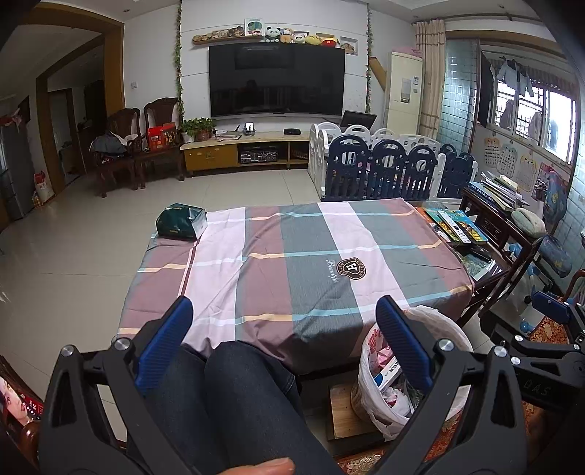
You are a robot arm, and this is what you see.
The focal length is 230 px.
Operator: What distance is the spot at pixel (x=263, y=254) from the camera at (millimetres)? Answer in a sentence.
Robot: The camera is separated from the spot at pixel (x=263, y=254) by 613 mm.
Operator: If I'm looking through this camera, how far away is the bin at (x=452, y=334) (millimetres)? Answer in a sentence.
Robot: The distance between the lens and the bin at (x=452, y=334) is 375 mm.
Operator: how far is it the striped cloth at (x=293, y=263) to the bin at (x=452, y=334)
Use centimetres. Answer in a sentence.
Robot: A straight line from the striped cloth at (x=293, y=263) to the bin at (x=452, y=334) would be 45.4 cm long.
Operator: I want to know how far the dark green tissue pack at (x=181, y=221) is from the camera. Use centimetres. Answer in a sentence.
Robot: From the viewpoint of this photo, the dark green tissue pack at (x=181, y=221) is 64.7 cm away.
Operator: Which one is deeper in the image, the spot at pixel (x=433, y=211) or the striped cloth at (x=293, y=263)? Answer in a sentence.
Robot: For the striped cloth at (x=293, y=263) versus the spot at pixel (x=433, y=211), the deeper object is the spot at pixel (x=433, y=211).
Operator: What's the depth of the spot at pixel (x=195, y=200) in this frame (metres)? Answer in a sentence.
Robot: The camera is separated from the spot at pixel (x=195, y=200) by 2.003 m.
